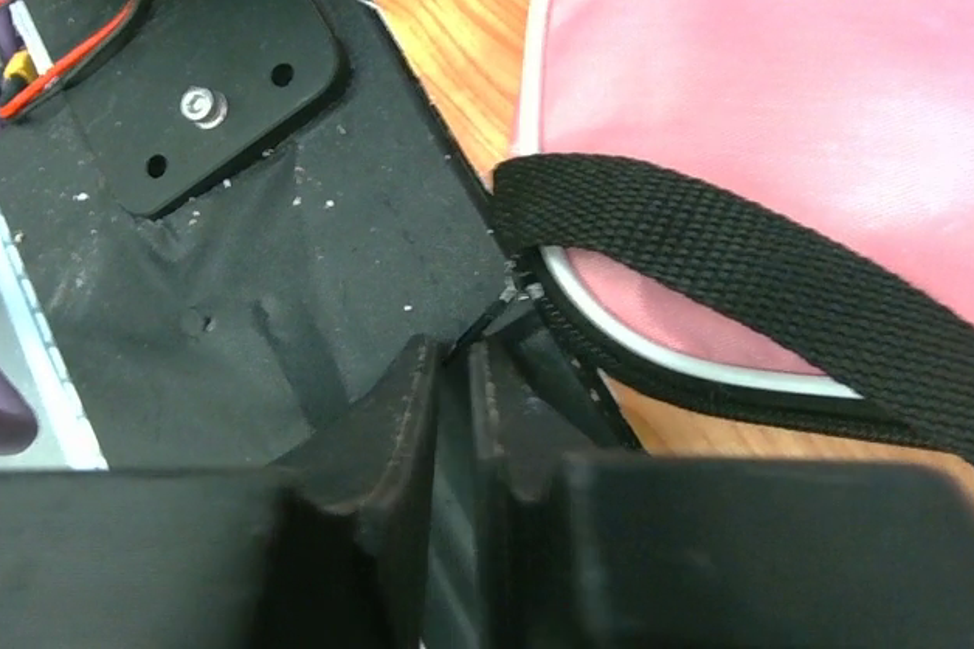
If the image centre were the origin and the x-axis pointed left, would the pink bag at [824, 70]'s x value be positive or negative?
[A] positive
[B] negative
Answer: B
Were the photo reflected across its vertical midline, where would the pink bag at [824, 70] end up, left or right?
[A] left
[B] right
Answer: A
